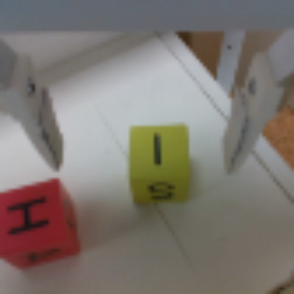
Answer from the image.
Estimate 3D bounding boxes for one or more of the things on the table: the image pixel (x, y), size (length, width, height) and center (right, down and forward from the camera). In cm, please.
yellow letter cube: [159, 155]; [3.4, 3.3, 3.6]; [0.7, 1.2, 21.5] cm

